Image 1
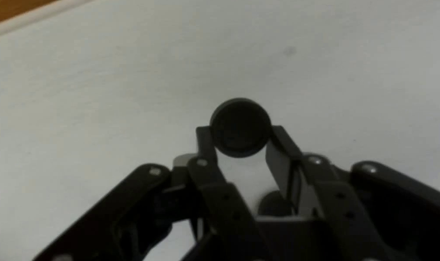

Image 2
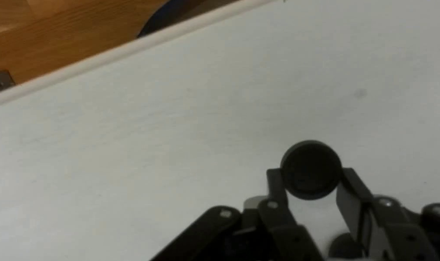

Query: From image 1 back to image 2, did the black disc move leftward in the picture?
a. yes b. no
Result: b
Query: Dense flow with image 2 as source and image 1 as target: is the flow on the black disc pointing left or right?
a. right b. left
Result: b
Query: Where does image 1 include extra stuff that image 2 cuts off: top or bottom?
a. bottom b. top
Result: a
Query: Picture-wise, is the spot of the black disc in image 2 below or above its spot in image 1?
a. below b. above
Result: a
